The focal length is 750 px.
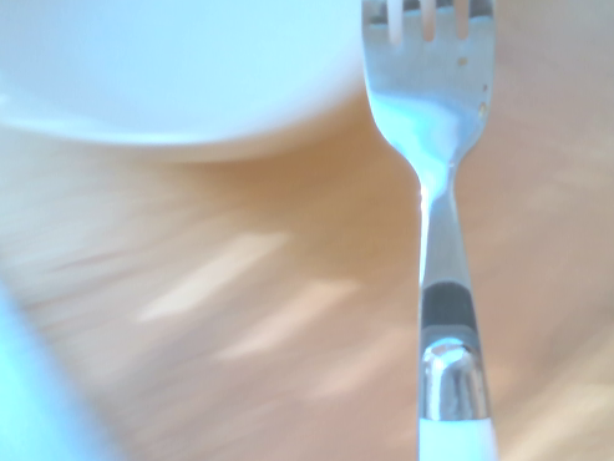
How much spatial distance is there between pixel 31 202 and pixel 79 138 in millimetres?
33

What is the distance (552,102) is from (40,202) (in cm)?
21.7

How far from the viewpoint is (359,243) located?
1.005ft

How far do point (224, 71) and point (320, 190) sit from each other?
2.54 inches

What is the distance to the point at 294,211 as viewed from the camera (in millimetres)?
310

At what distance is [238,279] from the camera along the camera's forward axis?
0.306 metres

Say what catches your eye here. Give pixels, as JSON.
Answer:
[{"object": "fork", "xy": [436, 236]}]

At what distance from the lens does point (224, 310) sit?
304mm

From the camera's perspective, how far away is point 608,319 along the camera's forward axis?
0.297m

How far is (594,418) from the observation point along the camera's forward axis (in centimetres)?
29.2

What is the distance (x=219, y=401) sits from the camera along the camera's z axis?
297 millimetres

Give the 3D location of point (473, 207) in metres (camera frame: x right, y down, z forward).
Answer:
(0.068, -0.009, 0.308)

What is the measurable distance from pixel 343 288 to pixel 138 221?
0.291 ft

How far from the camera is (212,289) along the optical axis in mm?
306

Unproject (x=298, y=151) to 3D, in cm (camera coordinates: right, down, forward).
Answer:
(-0.4, -3.3, 31.5)
